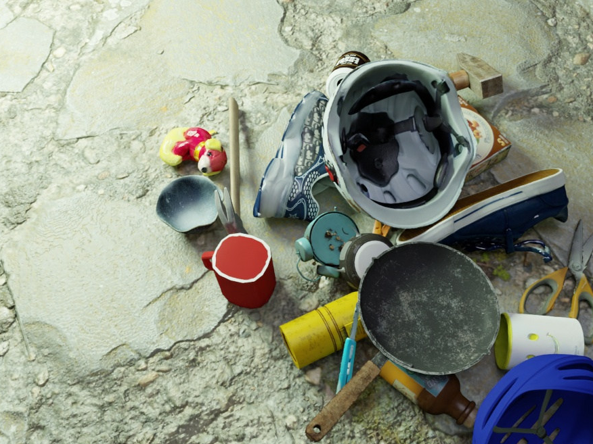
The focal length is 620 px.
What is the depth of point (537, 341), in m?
0.861
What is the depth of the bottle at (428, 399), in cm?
88.1
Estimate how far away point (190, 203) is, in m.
1.005
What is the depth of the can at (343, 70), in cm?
113.3
